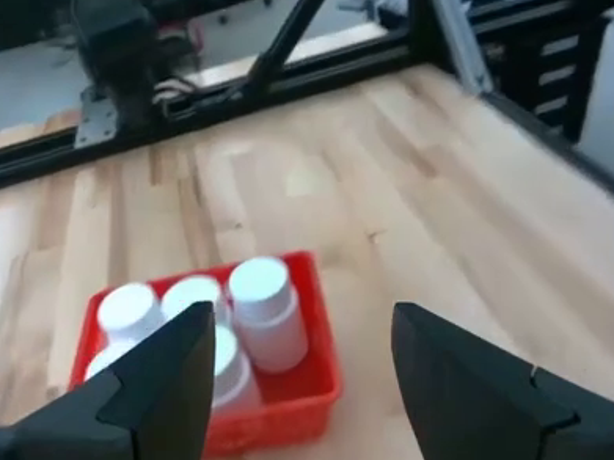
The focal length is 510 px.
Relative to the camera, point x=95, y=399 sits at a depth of six centimetres.
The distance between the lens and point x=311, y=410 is twenty-eight centimetres.
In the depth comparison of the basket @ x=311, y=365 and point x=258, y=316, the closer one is point x=258, y=316.
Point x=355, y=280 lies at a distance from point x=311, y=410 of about eighteen centimetres.
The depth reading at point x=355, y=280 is forty-five centimetres.
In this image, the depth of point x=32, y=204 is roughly sixty centimetres.
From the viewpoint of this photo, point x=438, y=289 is forty-three centimetres away.
